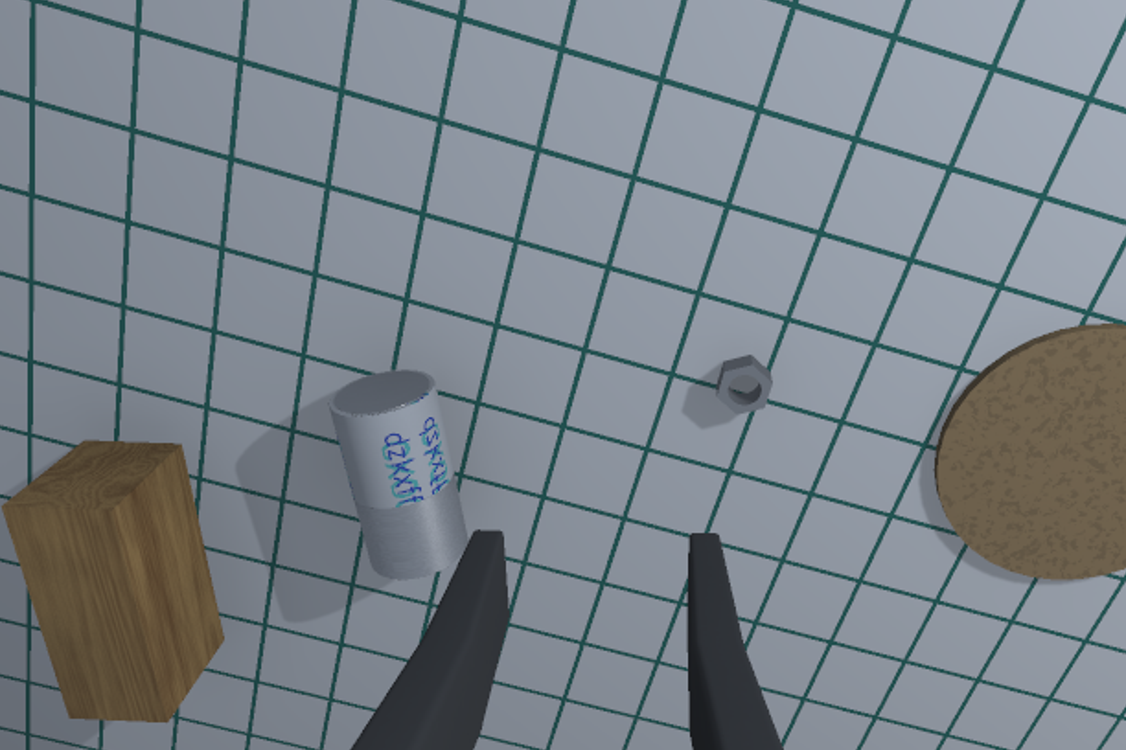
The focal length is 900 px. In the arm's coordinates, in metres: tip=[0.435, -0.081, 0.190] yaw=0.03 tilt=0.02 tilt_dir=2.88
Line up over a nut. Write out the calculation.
Nut: at (744, 399)
Going straight down, the gripper lands at: (647, 257)
Gap right in the picture ≈ 0.032 m
Gap up in the picture ≈ -0.046 m
Picture right, in the arm's axes = (cos(yaw), sin(yaw)) = (cos(0.03), sin(0.03)) = (1.000, 0.030)
Picture up, in the arm's axes = (-sin(yaw), cos(yaw)) = (-0.030, 1.000)
Move = gap right · picture right + gap up · picture up = 0.032 · (1.000, 0.030) + (-0.046) · (-0.030, 1.000) = (0.033, -0.045) m
Goal = tip + move = (0.435, -0.081) + (0.033, -0.045) = (0.468, -0.126) m
Distance to move = √(0.033² + (-0.045)²) = 0.056 m
Lined up before the move (within 0.02 m)? 0.056 ≥ 0.02, so no
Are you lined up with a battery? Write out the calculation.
Battery: at (400, 473)
Going straight down, the gripper lands at: (647, 257)
Gap right in the picture ≈ -0.075 m
Gap up in the picture ≈ -0.061 m
Picture right, in the arm's axes = (cos(yaw), sin(yaw)) = (cos(0.03), sin(0.03)) = (1.000, 0.030)
Picture up, in the arm's axes = (-sin(yaw), cos(yaw)) = (-0.030, 1.000)
Move = gap right · picture right + gap up · picture up = -0.075 · (1.000, 0.030) + (-0.061) · (-0.030, 1.000) = (-0.073, -0.063) m
Goal = tip + move = (0.435, -0.081) + (-0.073, -0.063) = (0.362, -0.144) m
Distance to move = √((-0.073)² + (-0.063)²) = 0.096 m
Lined up (within 0.02 m)? 0.096 ≥ 0.02, so no
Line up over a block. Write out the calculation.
Block: at (118, 578)
Going straight down, the gripper lands at: (647, 257)
Gap right in the picture ≈ -0.167 m
Gap up in the picture ≈ -0.097 m
Picture right, in the arm's axes = (cos(yaw), sin(yaw)) = (cos(0.03), sin(0.03)) = (1.000, 0.030)
Picture up, in the arm's axes = (-sin(yaw), cos(yaw)) = (-0.030, 1.000)
Move = gap right · picture right + gap up · picture up = -0.167 · (1.000, 0.030) + (-0.097) · (-0.030, 1.000) = (-0.164, -0.102) m
Goal = tip + move = (0.435, -0.081) + (-0.164, -0.102) = (0.271, -0.183) m
Distance to move = √((-0.164)² + (-0.102)²) = 0.193 m
Lined up before the move (within 0.02 m)? 0.193 ≥ 0.02, so no
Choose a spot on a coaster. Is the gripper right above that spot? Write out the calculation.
Coaster: at (1084, 451)
Going straight down, the gripper lands at: (647, 257)
Gap right in the picture ≈ 0.145 m
Gap up in the picture ≈ -0.062 m
Picture right, in the arm's axes = (cos(yaw), sin(yaw)) = (cos(0.03), sin(0.03)) = (1.000, 0.030)
Picture up, in the arm's axes = (-sin(yaw), cos(yaw)) = (-0.030, 1.000)
Move = gap right · picture right + gap up · picture up = 0.145 · (1.000, 0.030) + (-0.062) · (-0.030, 1.000) = (0.147, -0.058) m
Goal = tip + move = (0.435, -0.081) + (0.147, -0.058) = (0.582, -0.139) m
Distance to move = √(0.147² + (-0.058)²) = 0.158 m
Lined up (within 0.02 m)? 0.158 ≥ 0.02, so no
